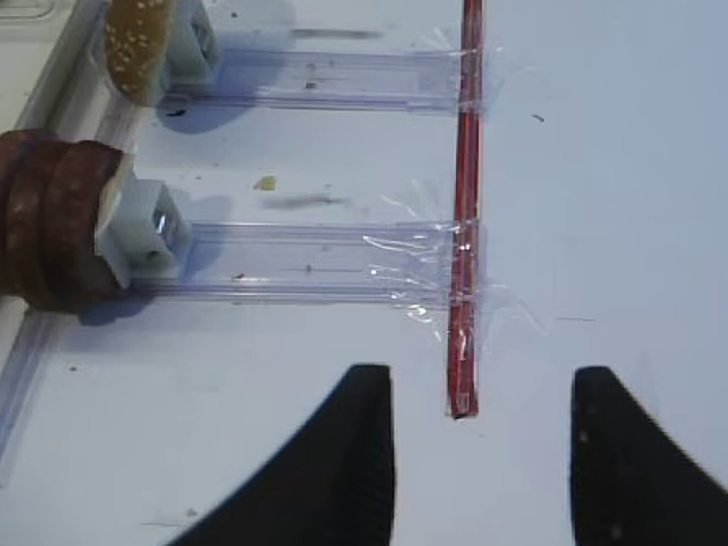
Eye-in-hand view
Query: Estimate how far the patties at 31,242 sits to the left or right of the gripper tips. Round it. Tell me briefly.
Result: Just about 6 inches left.
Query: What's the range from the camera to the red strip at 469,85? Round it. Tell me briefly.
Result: The camera is 16 inches from the red strip at 469,85.
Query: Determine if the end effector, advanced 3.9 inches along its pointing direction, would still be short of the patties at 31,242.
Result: yes
